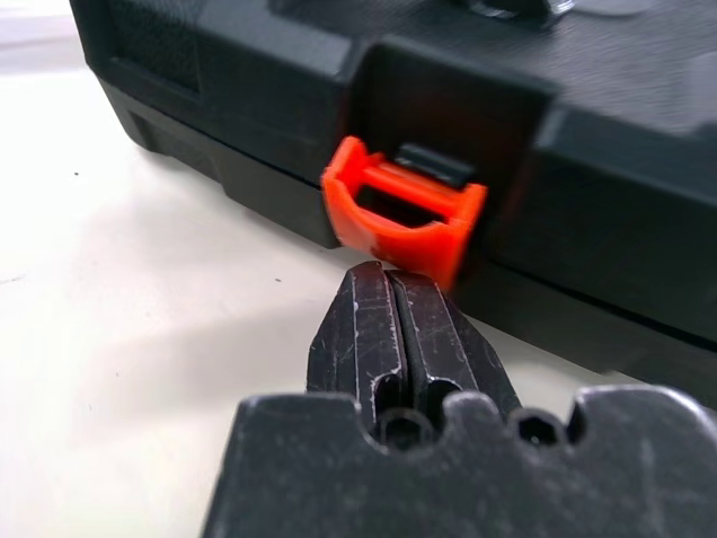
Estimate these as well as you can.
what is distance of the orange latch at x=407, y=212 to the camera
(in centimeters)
8.7 cm
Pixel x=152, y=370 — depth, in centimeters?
10.5 cm
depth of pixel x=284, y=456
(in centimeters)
4.5 cm
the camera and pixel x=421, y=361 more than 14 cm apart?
No
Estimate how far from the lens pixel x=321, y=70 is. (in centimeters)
8.4 cm
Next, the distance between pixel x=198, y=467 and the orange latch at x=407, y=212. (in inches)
2.7 in
